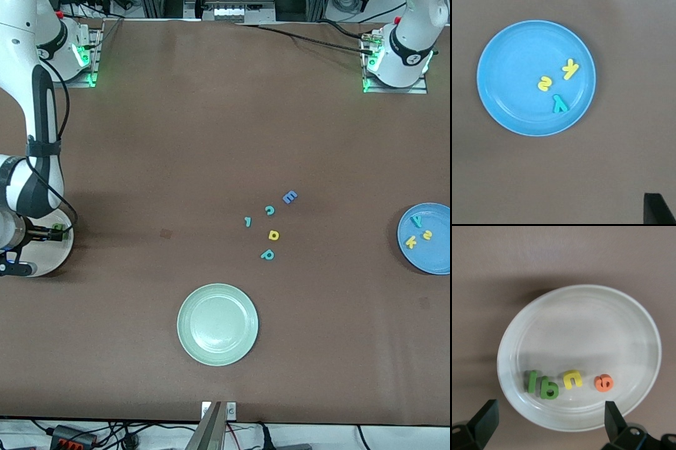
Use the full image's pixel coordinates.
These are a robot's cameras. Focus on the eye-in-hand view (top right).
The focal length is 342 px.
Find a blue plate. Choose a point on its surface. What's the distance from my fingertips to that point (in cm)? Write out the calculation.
Where the fingertips would meet: at (545, 200), depth ≈ 16.4 cm
Blue plate: at (511, 73), depth ≈ 58.6 cm
Ahead = object depth - fingertip depth = 58.6 - 16.4 = 42.2 cm
Right of the fingertips ≈ -8.4 cm
Down from the fingertips ≈ -6.1 cm
Distance = √(ahead² + right² + down²) = √(42.2² + (-8.4)² + (-6.1)²) = 43.5 cm
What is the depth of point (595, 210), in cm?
63.5
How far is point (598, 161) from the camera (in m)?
0.620
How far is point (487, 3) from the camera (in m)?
0.572
